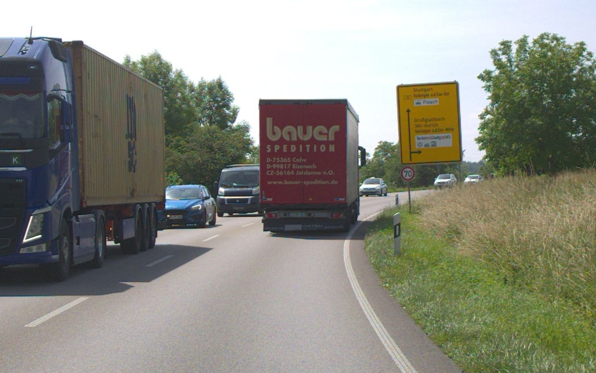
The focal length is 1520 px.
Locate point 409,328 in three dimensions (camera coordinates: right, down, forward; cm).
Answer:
(119, 151, 1630)

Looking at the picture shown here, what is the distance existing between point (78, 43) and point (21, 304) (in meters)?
7.72

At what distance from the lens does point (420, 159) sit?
6177cm

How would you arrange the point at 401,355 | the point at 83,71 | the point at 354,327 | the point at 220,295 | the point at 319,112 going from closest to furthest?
1. the point at 401,355
2. the point at 354,327
3. the point at 220,295
4. the point at 83,71
5. the point at 319,112

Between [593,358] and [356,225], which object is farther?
[356,225]

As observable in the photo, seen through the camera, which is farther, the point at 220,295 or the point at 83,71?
the point at 83,71

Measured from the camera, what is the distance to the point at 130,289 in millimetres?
21937

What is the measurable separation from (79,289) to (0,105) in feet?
12.5

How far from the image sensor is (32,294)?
2097 cm

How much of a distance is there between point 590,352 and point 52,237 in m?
12.4

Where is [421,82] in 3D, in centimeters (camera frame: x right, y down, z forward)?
(499, -419, 6184)

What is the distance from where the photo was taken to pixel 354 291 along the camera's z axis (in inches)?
860

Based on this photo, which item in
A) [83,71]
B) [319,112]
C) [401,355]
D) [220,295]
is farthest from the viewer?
[319,112]

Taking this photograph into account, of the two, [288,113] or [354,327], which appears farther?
[288,113]

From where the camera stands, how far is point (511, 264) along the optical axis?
83.3 feet

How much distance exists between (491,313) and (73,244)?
9.54m

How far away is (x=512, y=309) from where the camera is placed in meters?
17.3

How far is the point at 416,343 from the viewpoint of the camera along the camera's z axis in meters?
14.7

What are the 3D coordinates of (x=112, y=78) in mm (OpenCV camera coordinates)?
(-3496, -2028, 28594)

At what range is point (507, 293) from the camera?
2023 centimetres

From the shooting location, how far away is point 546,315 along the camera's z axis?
17223 millimetres

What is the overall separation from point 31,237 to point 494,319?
1039 centimetres

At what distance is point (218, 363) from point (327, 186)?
30.2m
